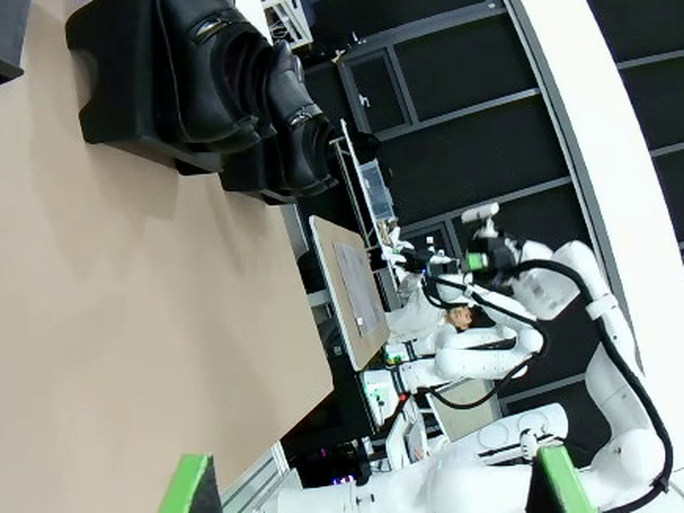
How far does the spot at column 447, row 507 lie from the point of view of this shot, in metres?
0.869 metres
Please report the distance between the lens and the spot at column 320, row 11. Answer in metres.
5.521 metres
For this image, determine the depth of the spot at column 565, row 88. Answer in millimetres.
4522 millimetres
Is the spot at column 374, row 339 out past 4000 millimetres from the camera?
no
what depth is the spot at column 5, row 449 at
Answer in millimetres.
315 millimetres
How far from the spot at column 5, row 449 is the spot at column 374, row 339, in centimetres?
227.7 centimetres
